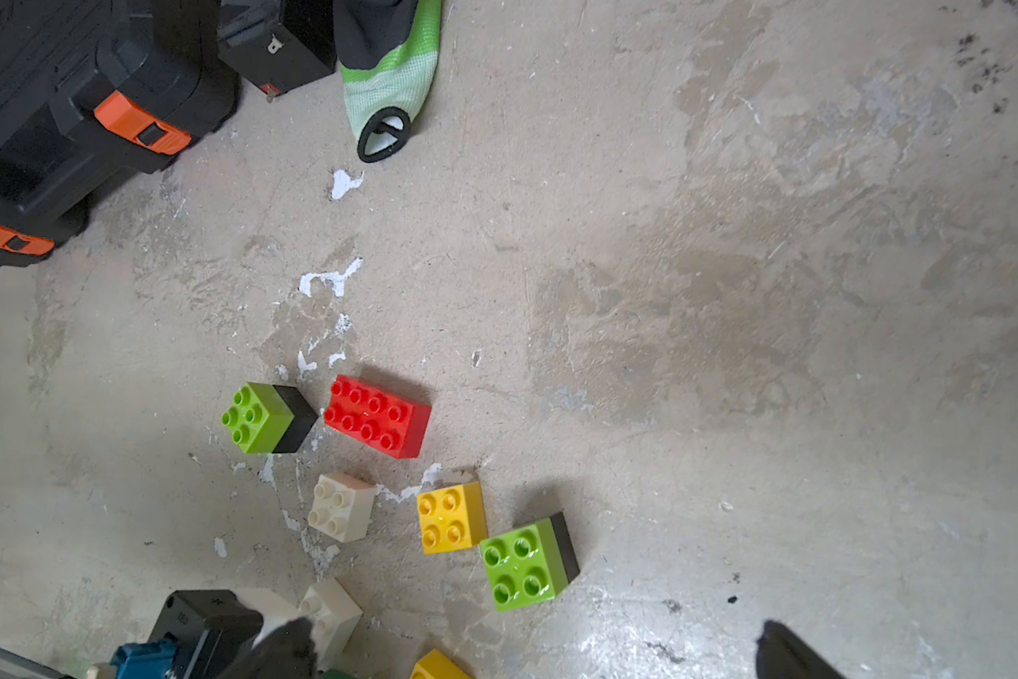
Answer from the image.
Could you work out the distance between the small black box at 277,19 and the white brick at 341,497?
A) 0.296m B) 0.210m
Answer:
A
